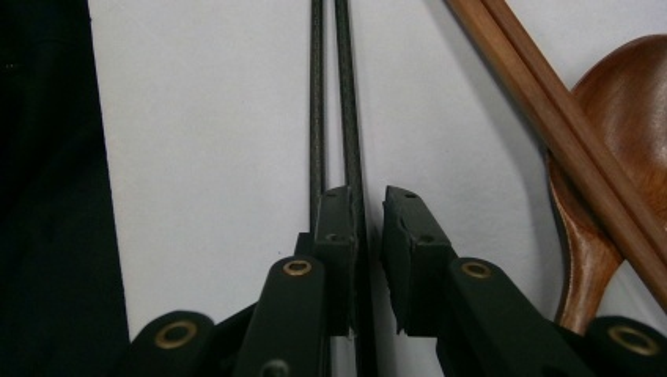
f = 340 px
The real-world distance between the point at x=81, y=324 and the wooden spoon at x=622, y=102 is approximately 9.7 in.
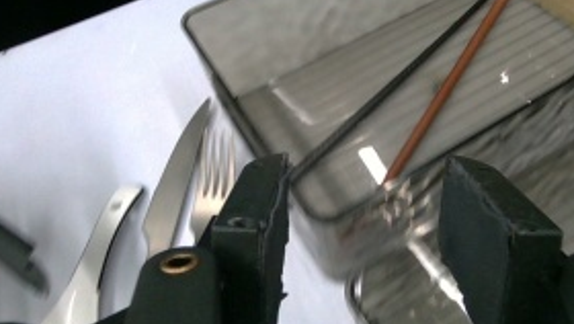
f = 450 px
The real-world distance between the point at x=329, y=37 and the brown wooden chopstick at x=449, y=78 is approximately 3.5 in.
